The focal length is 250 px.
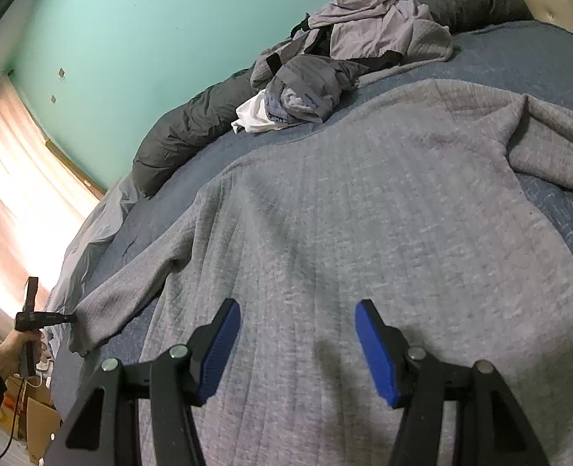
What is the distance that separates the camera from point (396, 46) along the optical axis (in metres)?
0.40

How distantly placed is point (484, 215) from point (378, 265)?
9.4 cm

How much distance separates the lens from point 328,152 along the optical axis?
0.33 m

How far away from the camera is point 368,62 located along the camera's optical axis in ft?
1.53

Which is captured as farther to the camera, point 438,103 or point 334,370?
point 438,103

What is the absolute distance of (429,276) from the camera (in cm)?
14.6

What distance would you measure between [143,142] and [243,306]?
1.07 m

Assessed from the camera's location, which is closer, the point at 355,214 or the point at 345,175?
the point at 355,214

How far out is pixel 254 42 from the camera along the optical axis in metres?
0.88

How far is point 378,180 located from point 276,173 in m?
0.18

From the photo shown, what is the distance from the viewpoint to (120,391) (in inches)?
2.02

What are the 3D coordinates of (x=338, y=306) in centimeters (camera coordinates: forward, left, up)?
(17.2, -3.8, -5.4)

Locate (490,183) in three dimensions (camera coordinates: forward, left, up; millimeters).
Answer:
(140, -158, 40)

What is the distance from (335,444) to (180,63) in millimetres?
1442

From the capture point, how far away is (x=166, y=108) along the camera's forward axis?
3.816 feet

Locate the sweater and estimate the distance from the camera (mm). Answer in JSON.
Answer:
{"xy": [379, 247], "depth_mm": 186}

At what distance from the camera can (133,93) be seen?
1085 millimetres

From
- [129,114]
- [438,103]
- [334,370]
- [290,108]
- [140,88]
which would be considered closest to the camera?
[334,370]
